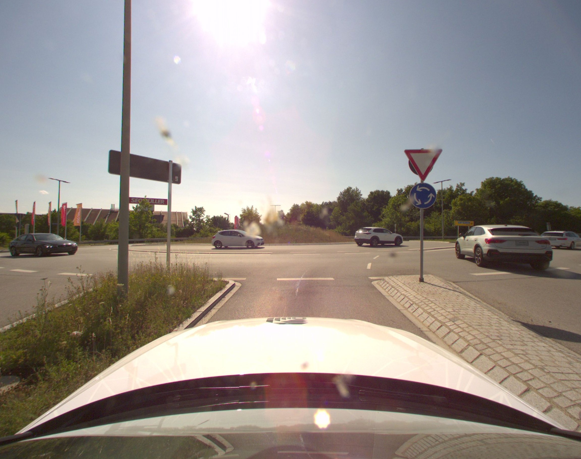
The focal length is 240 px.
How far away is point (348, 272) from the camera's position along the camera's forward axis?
7983mm

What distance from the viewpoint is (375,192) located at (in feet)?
235

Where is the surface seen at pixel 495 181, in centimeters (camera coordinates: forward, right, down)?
(5555, 4515, -1059)

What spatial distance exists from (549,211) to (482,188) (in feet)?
38.3

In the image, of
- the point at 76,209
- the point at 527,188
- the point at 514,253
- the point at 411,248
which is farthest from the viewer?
the point at 527,188

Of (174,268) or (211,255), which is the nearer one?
(174,268)

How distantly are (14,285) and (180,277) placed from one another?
5418 mm

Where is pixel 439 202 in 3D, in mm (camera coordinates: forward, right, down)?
(58769, 34834, -6246)

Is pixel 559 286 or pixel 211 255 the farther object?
pixel 211 255

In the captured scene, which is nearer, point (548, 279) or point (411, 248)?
point (548, 279)

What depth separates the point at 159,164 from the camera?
5730 mm

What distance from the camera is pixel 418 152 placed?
574 centimetres

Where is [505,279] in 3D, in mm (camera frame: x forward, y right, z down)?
(6902, 5835, 1345)

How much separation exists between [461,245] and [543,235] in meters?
3.28

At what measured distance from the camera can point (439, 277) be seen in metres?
6.37

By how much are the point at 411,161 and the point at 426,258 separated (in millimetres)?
7513

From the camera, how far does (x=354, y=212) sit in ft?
189

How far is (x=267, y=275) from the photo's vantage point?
7.49m

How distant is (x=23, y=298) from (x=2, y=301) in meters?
0.31

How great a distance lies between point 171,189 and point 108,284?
7.86 ft

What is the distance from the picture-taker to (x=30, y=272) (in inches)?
337

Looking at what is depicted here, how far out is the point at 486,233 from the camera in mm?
9081

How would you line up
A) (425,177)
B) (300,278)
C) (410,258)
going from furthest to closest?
1. (410,258)
2. (300,278)
3. (425,177)
